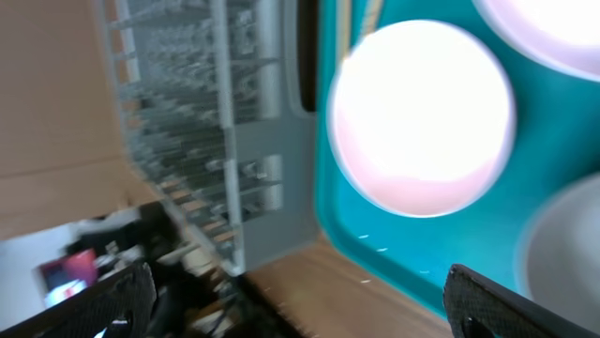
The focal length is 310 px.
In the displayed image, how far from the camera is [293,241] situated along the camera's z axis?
345mm

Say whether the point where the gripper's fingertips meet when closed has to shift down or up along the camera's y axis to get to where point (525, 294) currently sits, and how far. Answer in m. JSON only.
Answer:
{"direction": "down", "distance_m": 0.032}

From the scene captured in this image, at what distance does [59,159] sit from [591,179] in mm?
882

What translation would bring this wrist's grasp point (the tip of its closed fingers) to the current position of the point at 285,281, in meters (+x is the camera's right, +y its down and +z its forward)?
(-0.017, 0.133, 0.355)

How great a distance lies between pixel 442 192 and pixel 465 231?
4.6cm

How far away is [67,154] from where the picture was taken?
0.703 metres

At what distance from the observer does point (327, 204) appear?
1.055 ft

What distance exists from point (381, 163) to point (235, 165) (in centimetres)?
12.5

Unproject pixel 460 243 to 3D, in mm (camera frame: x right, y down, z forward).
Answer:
(122, 57, 227)

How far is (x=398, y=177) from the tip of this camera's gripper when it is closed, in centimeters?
15.7

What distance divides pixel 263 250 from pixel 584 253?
0.252 m

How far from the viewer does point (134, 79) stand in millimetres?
617

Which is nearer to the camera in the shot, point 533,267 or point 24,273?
point 533,267

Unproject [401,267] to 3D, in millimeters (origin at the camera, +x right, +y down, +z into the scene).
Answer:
(94, 89, 272)

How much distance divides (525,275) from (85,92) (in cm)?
83.8

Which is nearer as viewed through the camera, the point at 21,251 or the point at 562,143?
the point at 562,143

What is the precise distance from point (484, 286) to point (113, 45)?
69.5 centimetres

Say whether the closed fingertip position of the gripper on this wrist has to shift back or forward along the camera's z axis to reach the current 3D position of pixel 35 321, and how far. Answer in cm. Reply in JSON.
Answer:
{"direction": "back", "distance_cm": 3.5}

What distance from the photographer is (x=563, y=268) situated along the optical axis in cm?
16.6

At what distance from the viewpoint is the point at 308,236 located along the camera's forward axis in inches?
14.04

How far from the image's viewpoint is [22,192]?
2.199ft

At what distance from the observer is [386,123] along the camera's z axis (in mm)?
240

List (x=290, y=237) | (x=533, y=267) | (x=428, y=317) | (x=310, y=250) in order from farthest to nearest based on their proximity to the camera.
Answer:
1. (x=310, y=250)
2. (x=290, y=237)
3. (x=428, y=317)
4. (x=533, y=267)

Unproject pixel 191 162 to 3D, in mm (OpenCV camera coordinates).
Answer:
(-177, -8, 509)

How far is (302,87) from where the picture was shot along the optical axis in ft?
0.957

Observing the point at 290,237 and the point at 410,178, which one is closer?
the point at 410,178

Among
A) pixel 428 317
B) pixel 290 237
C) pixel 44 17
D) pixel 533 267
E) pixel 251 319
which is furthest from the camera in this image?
pixel 44 17
